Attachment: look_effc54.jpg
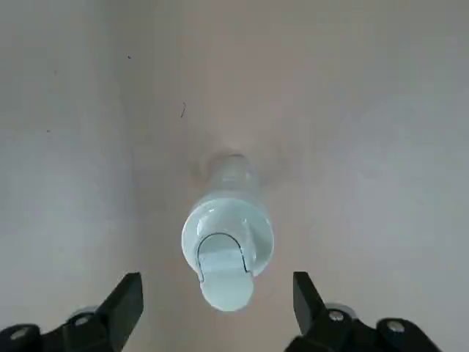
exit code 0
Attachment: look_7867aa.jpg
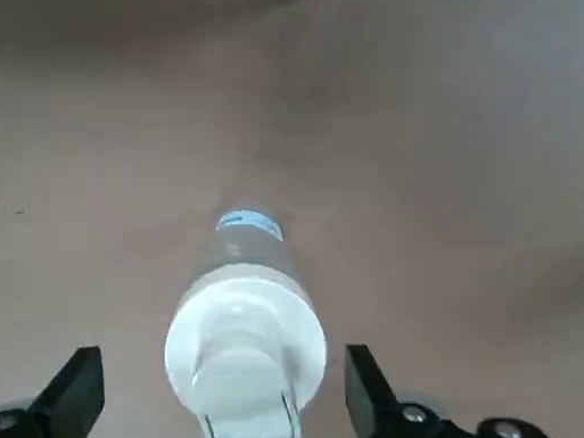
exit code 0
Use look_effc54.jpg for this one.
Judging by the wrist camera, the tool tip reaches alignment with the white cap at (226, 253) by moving up.
